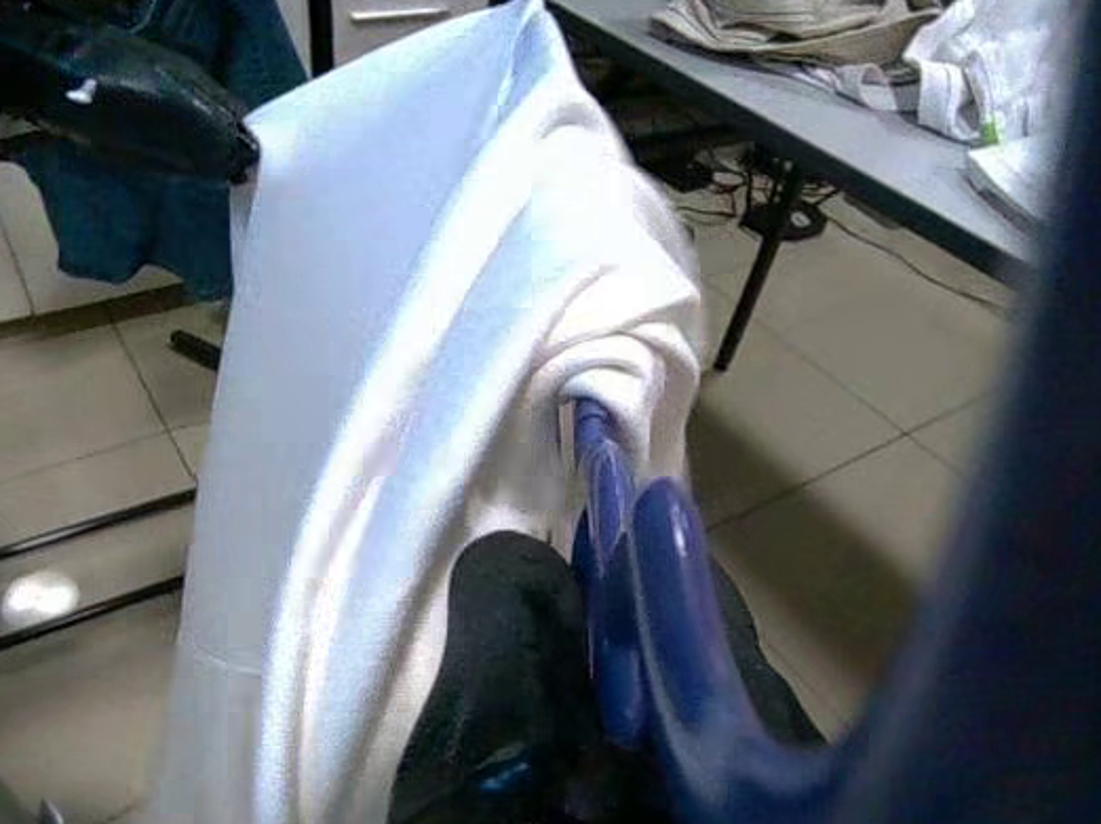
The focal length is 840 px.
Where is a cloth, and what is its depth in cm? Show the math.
Position in the image: (819, 17)
Edge pixels: (652, 17), (933, 17)
Apparent size = 933 - 652 = 281 px
Physical size ~ 21.8 cm
Distance from the camera = focal length * physical size / apparent size = 840 * 21.8 / 281 = 65.2 cm
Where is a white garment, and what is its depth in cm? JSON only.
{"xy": [458, 260], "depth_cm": 13.0}
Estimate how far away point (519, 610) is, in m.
0.074
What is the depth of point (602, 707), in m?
0.069
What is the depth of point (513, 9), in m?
0.182
